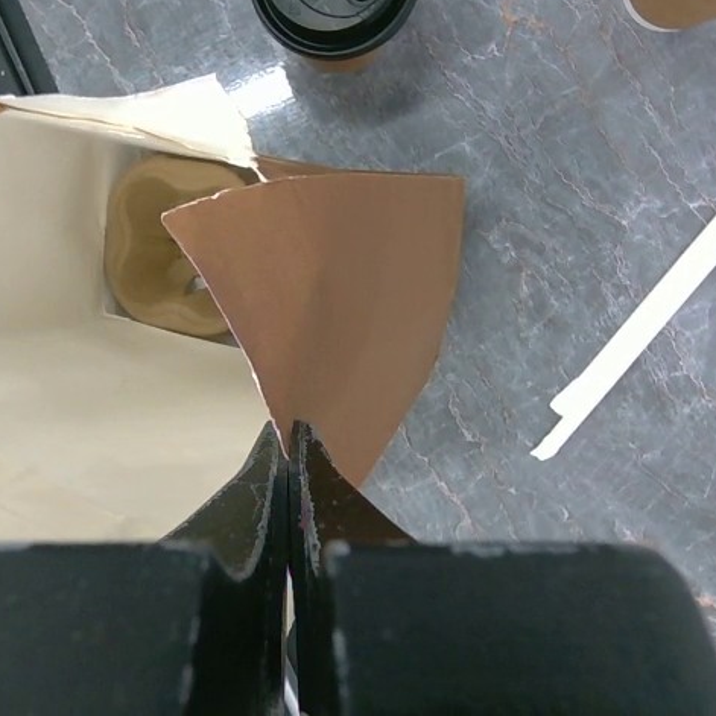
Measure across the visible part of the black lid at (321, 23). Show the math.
Real span ≈ 7.1 cm
Endpoints: (265, 23), (403, 23)
Span in pixels = 403 − 265 = 138 px
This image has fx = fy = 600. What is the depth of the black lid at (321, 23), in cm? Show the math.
Depth = focal length × real span / span in pixels = 600 × 7.1 / 138 = 30.9 cm
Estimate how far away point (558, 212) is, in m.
0.40
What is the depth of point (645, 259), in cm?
40.2
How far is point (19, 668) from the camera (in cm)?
3.0
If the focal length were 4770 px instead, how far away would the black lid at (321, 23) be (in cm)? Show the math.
Depth = focal length × real span / span in pixels = 4770 × 7.1 / 138 = 245.4 cm
